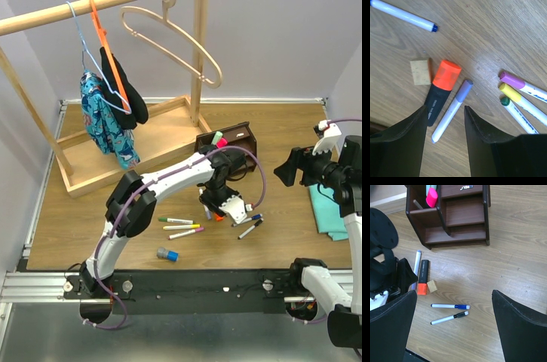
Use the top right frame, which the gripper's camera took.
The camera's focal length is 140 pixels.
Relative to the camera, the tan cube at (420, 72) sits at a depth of eighteen centimetres.
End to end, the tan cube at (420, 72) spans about three centimetres.
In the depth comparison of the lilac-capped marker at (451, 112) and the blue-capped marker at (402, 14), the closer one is the blue-capped marker.
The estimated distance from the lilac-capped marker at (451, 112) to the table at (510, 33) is thirteen centimetres.
